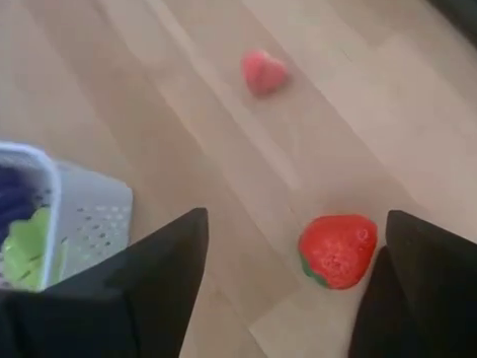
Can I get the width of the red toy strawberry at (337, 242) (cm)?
4.2 centimetres.
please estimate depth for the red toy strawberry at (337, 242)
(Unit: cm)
18.6 centimetres.
